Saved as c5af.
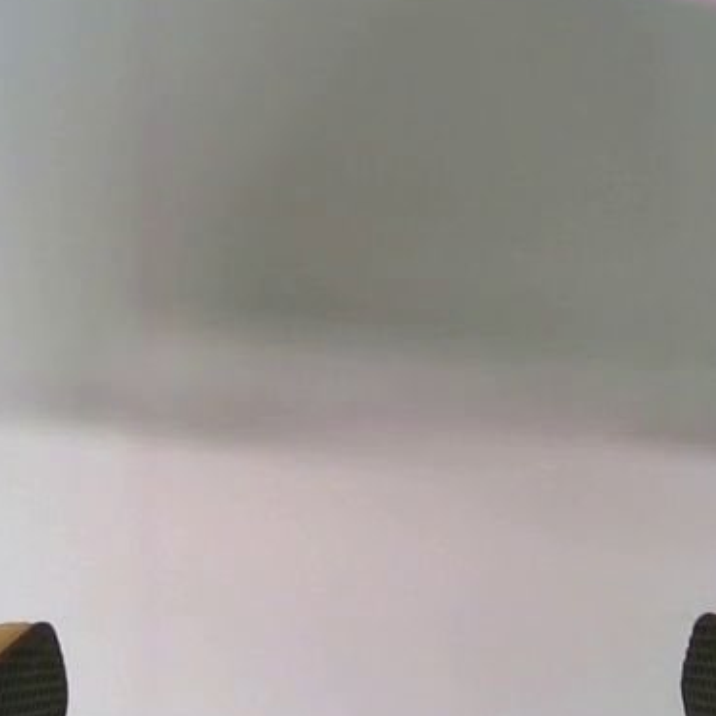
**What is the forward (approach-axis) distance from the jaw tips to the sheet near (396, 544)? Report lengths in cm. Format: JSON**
{"answer_cm": 3.8}

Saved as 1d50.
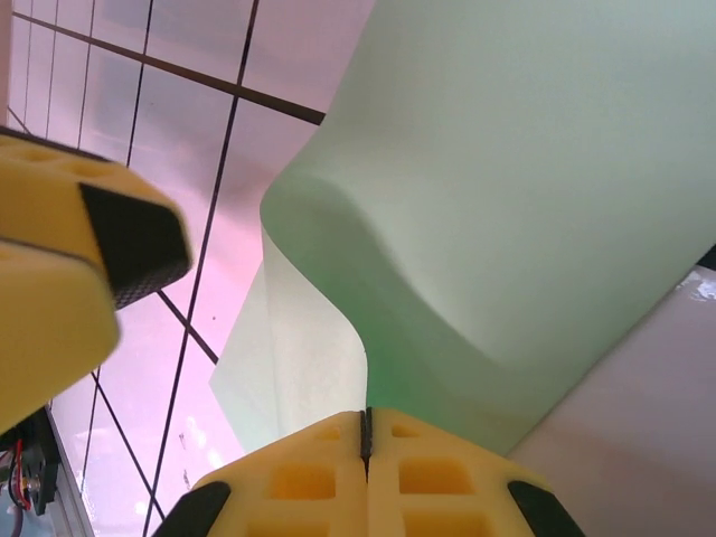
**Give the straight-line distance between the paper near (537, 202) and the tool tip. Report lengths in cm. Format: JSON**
{"answer_cm": 5.9}

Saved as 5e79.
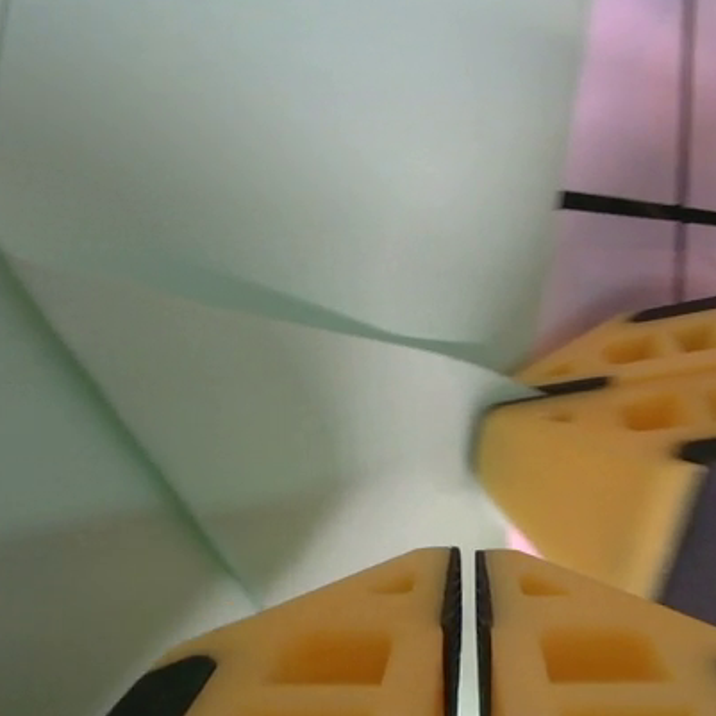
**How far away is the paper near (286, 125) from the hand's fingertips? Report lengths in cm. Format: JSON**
{"answer_cm": 6.7}

